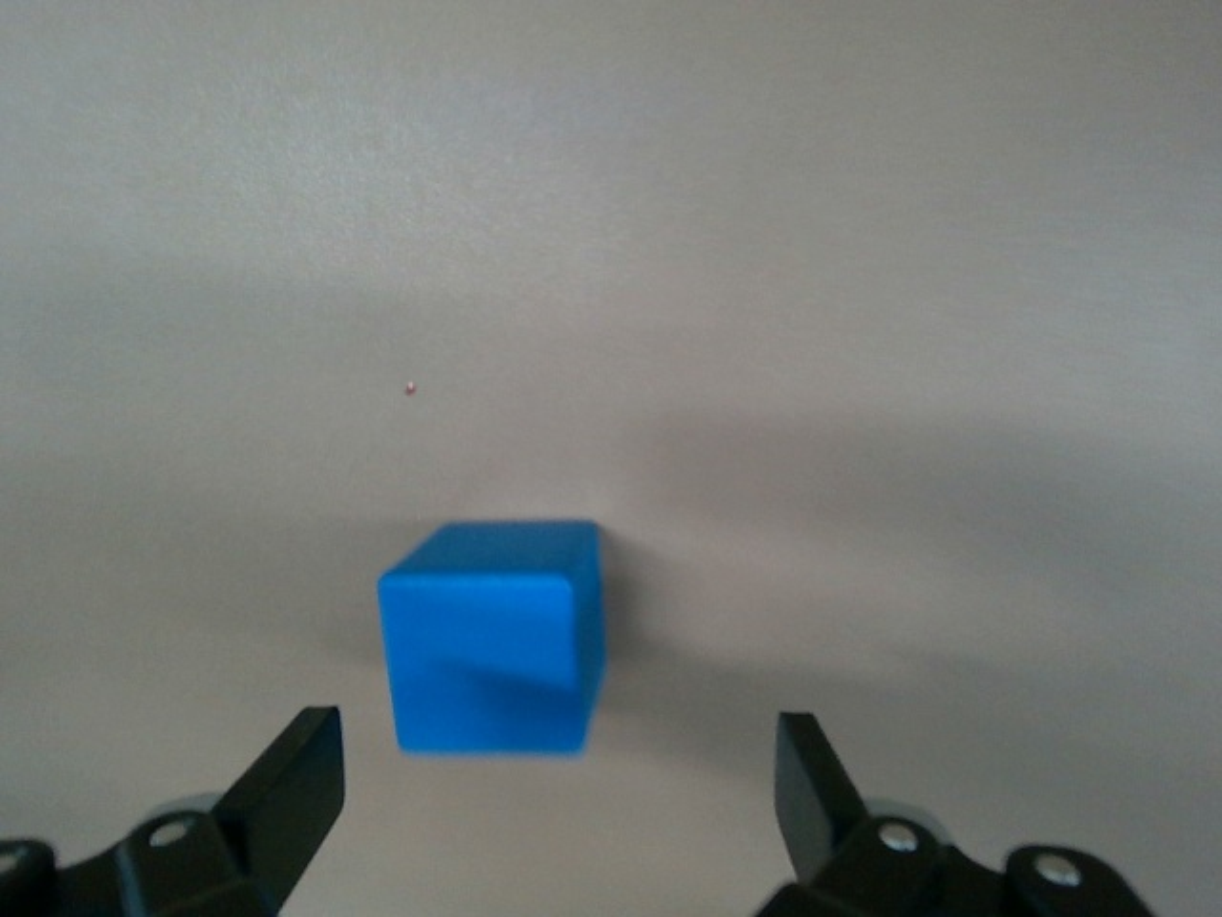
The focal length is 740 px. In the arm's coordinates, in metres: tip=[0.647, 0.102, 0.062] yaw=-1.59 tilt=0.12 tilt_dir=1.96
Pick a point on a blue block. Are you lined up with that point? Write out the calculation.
Blue block: at (493, 640)
Where the gripper would land: (581, 687)
Error right in the image: about -0.021 m
Error up in the image: about 0.013 m
Image right, in the arm's axes = (cos(yaw), sin(yaw)) = (cos(-1.59), sin(-1.59)) = (-0.019, -1.000)
Image up, in the arm's axes = (-sin(yaw), cos(yaw)) = (1.000, -0.019)
Move = error right * image right + error up * image up = -0.021 * (-0.019, -1.000) + 0.013 * (1.000, -0.019) = (0.013, 0.021) m
Goal = tip + move = (0.647, 0.102) + (0.013, 0.021) = (0.660, 0.123) m
Distance to move = sqrt(0.013^2 + 0.021^2) = 0.025 m
Lined up (within 0.02 m)? 0.025 >= 0.02, so no
